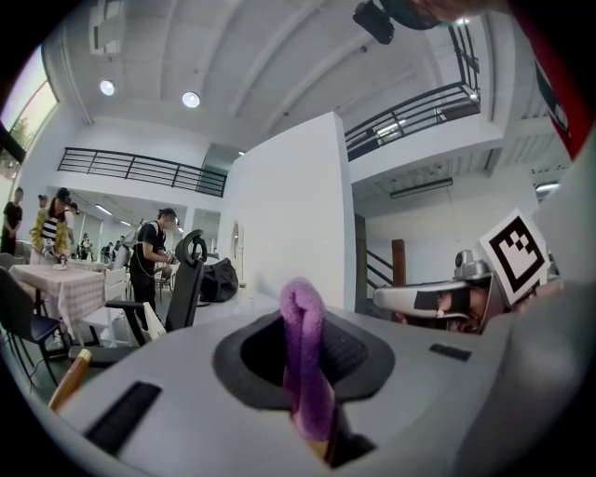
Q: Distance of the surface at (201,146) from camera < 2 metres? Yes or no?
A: no
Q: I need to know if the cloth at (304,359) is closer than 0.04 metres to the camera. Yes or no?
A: no
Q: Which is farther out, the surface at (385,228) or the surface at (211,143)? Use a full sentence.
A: For the surface at (385,228) versus the surface at (211,143), the deeper object is the surface at (211,143).
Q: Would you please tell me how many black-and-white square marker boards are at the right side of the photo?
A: Just one.
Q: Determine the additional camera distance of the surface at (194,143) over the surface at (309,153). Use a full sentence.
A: Depth-wise, the surface at (194,143) exceeds the surface at (309,153) by 2.28 metres.
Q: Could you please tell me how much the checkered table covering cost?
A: I'm sorry, but the photo can't show what the table covering cost.
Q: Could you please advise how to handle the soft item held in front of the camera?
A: Grip it gently and avoid snagging it.
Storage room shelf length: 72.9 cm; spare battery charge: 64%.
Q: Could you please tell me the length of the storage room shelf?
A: The storage room shelf is 72.9 cm long.
